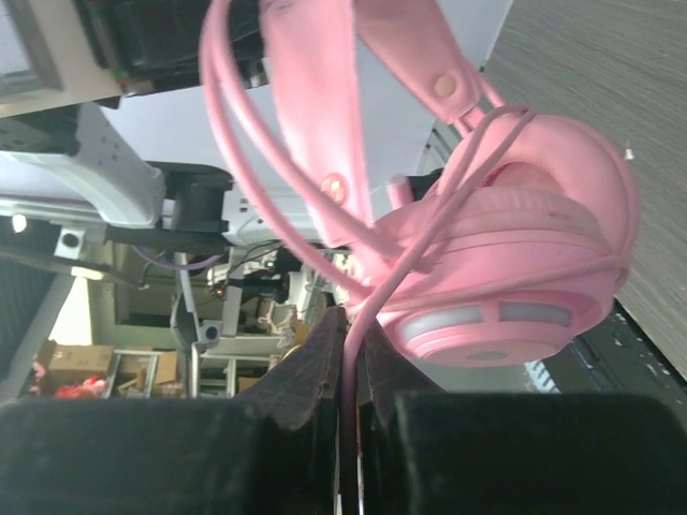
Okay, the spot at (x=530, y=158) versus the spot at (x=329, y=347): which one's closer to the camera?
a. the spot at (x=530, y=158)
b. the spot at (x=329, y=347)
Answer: b
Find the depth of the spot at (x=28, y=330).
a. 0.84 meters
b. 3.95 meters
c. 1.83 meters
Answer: b
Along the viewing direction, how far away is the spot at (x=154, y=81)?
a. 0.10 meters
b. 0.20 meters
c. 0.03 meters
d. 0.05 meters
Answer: b
